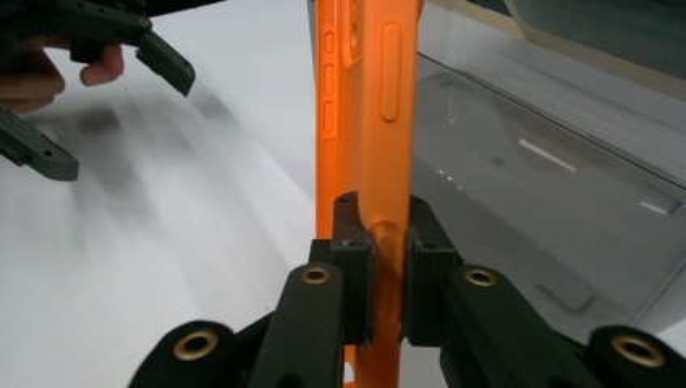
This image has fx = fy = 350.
From where this photo was taken, how far away is the point at (28, 303)? Roughly is fine. Tell me briefly. Answer: Seen from the camera, the point at (28, 303) lies at a depth of 18 centimetres.
is the orange phone case seen at (381, 122) nearer to camera compared to the point at (258, 298) Answer: Yes.
Not the pixel distance, the real one: how far is the point at (194, 126) from the point at (309, 198)? Roughly is fine. Tell me briefly. Answer: The distance of the point at (194, 126) from the point at (309, 198) is about 12 centimetres.
